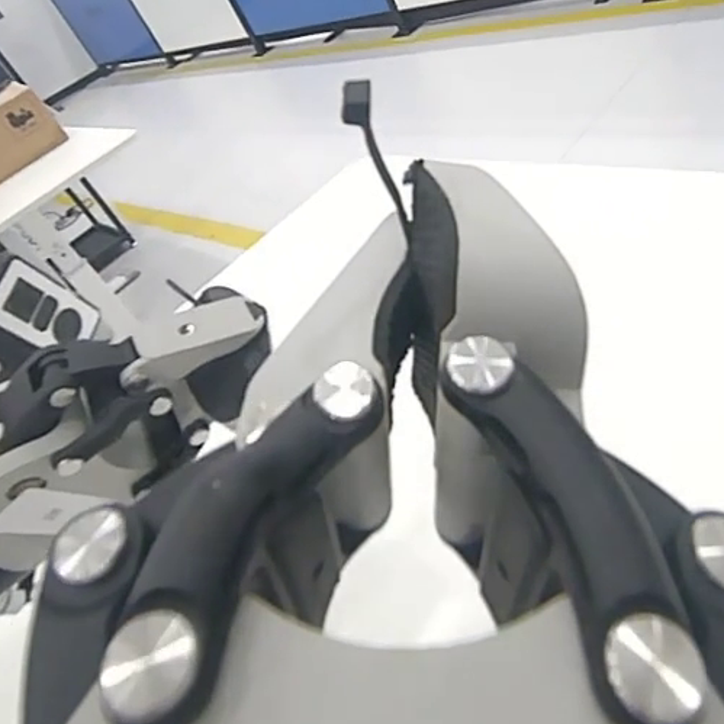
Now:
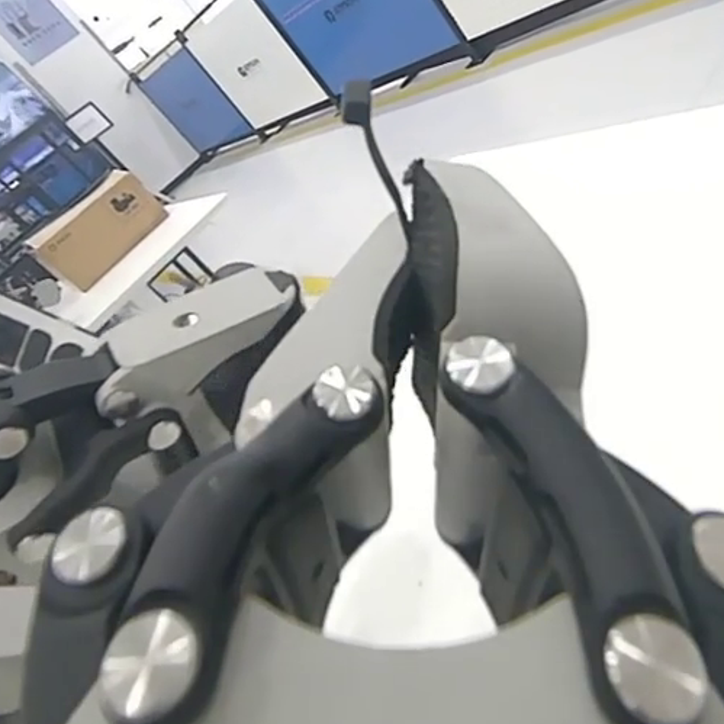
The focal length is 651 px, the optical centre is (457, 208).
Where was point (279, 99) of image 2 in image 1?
[194, 26]
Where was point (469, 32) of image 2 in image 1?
[401, 3]
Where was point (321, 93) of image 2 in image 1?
[240, 30]
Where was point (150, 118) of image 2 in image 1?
[46, 17]
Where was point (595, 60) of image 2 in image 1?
[514, 54]
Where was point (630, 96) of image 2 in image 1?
[539, 98]
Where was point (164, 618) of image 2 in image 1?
on the gripper
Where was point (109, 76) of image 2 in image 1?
out of view
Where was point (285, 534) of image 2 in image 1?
on the gripper
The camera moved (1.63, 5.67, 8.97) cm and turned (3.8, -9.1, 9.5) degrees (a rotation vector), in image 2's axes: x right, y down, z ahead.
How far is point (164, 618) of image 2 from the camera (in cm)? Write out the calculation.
In image 1: it moves with the camera, so can't triangulate
Depth by eye ≈ 6.2 cm
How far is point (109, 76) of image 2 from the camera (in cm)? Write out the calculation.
In image 1: out of view, so can't triangulate
Depth by eye ≈ 453.8 cm
